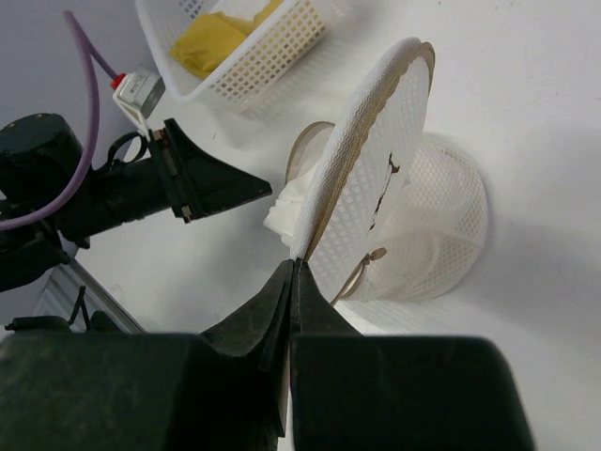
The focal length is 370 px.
<question>Can you tell how far the spot at pixel (263, 243) is from the camera in centimetres?</question>
<answer>47.5 cm.</answer>
<question>Give the 3D distance separating the spot at pixel (108, 132) and the spot at pixel (269, 290). Give it in centimetres.</question>
<answer>72.8 cm.</answer>
<question>Can you tell me which is farther away, the spot at pixel (128, 189) or the spot at pixel (167, 278)?</question>
<answer>The spot at pixel (167, 278).</answer>
